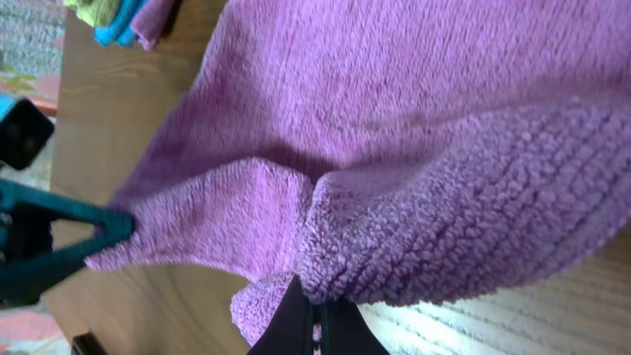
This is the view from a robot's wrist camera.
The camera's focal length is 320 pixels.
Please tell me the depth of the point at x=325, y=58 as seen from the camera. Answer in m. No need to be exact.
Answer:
0.20
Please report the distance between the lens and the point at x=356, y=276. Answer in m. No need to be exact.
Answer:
0.08
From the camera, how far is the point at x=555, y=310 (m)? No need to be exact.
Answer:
0.13
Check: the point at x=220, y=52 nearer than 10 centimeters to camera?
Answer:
No.
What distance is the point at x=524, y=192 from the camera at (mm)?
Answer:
96
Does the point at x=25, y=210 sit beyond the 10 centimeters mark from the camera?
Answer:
Yes.
